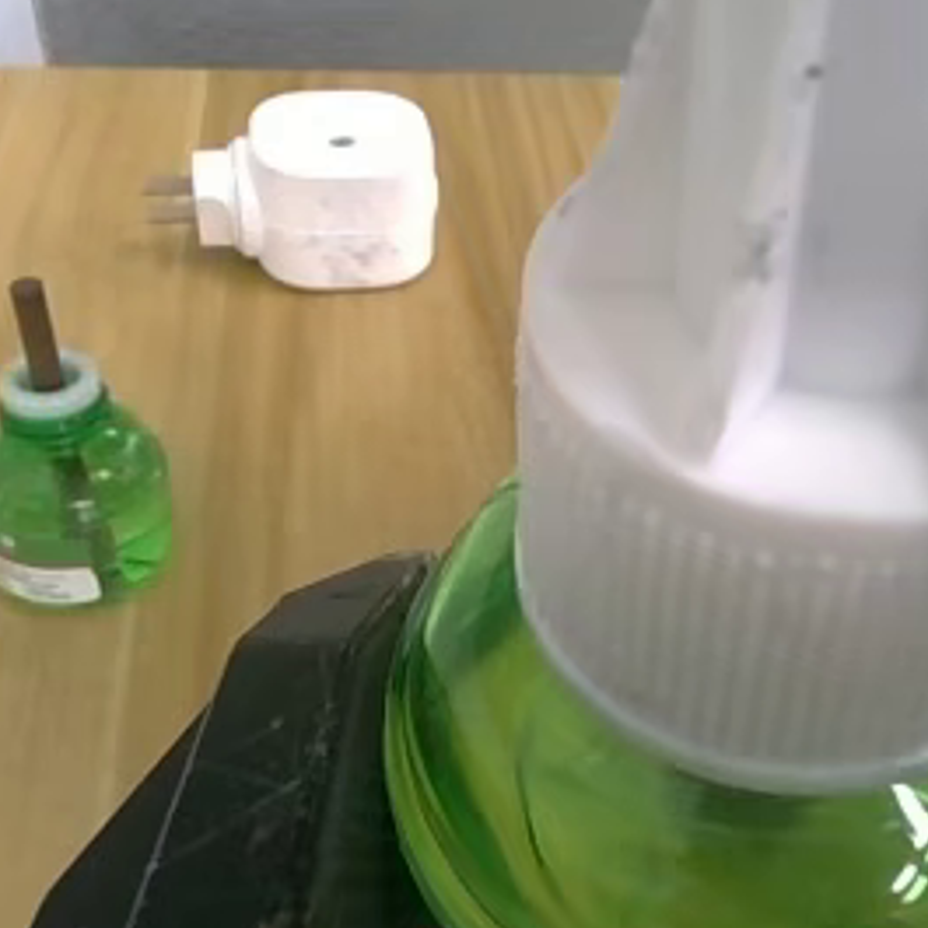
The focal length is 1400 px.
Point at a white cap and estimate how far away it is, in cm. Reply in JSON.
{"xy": [838, 232], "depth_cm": 5.3}
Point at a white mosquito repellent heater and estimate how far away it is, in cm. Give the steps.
Location: (316, 190)
Edge pixels: (294, 92), (294, 288)
Apparent size = 288 - 92 = 196 px
Real size ~ 5.6 cm
Distance = focal length * real size / apparent size = 1400 * 5.6 / 196 = 40.0 cm
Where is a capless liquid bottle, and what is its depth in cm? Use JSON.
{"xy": [61, 481], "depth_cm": 28.0}
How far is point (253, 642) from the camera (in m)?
0.077
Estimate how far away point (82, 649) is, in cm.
29.8
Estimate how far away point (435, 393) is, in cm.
37.3
